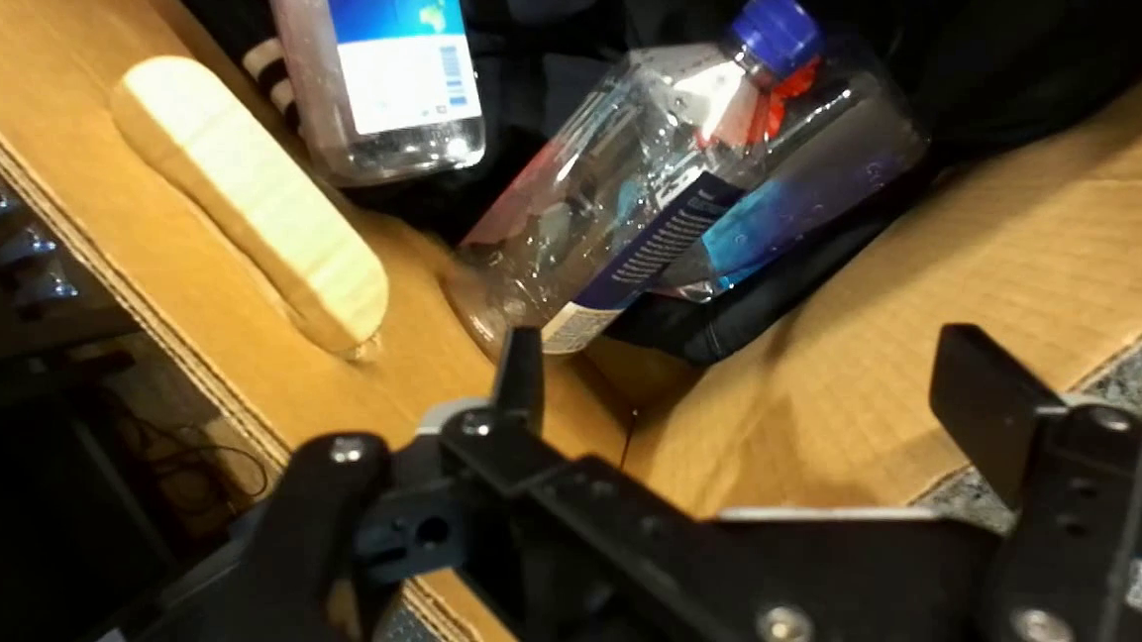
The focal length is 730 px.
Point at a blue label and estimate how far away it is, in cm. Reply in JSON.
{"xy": [708, 197], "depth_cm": 28.8}
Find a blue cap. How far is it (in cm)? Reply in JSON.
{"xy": [775, 26], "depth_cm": 27.3}
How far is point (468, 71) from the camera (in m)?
0.302
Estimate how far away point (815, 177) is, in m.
0.327
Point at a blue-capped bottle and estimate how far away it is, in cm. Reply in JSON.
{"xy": [651, 160], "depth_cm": 28.6}
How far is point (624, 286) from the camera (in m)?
0.319
